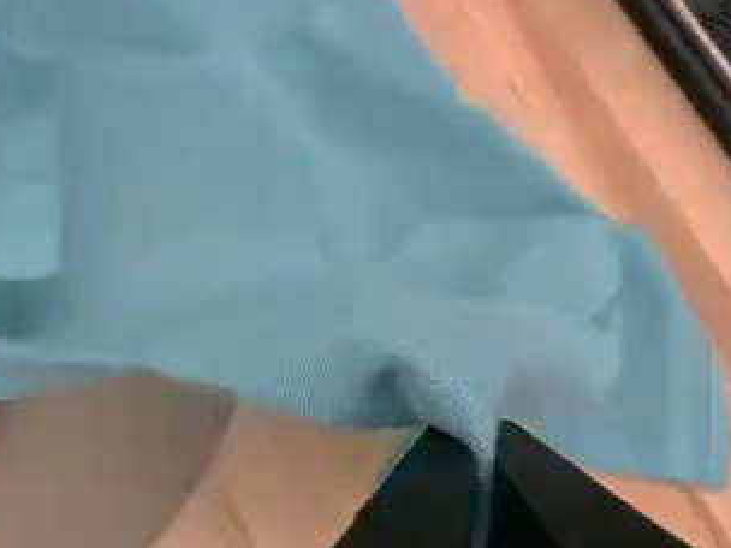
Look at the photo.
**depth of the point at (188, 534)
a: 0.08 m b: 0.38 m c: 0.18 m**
b: 0.38 m

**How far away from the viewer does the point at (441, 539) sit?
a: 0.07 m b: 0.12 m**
a: 0.07 m

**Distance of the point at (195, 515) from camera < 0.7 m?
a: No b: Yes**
b: Yes

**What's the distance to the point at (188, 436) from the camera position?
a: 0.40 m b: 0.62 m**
a: 0.40 m

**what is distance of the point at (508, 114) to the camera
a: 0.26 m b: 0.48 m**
b: 0.48 m

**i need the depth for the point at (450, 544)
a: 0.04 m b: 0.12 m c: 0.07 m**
c: 0.07 m

